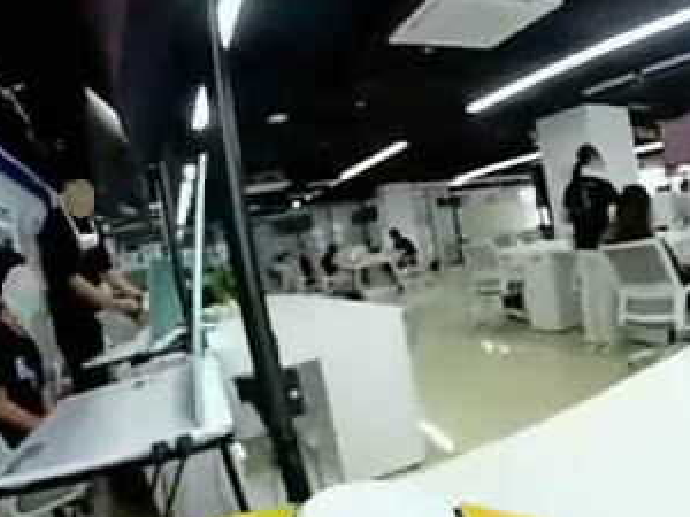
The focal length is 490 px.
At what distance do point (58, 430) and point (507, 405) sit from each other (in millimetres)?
2479

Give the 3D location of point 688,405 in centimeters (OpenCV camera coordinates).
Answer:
(47.8, 19.8, 52.9)

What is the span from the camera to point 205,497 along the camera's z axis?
5.295 feet

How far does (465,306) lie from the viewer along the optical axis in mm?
4705

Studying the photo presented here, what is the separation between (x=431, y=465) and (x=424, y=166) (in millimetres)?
3836

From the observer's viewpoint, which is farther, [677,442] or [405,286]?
[405,286]

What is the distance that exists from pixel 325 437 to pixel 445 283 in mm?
3308

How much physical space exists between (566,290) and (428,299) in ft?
5.173

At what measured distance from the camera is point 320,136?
501.2 centimetres

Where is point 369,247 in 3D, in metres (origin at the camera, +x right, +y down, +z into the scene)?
(0.260, -0.125, 5.231)

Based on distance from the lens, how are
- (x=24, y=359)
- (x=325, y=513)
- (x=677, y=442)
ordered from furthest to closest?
(x=24, y=359) → (x=677, y=442) → (x=325, y=513)

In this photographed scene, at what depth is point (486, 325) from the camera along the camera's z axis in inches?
177.54

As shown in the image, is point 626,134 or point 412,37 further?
point 626,134

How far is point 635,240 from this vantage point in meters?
2.296

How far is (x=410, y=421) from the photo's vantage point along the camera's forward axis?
2004 mm

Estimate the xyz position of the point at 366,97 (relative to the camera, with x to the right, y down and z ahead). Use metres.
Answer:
(0.202, -1.598, 4.616)

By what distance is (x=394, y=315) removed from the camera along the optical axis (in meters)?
1.973

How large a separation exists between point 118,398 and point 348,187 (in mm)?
4761

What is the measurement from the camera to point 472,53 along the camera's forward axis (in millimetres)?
3879

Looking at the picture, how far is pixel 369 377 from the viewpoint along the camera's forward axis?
1.946 metres

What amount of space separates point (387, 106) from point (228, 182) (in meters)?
4.568

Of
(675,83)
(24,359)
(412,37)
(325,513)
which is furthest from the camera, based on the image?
(675,83)

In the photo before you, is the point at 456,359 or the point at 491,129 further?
the point at 491,129
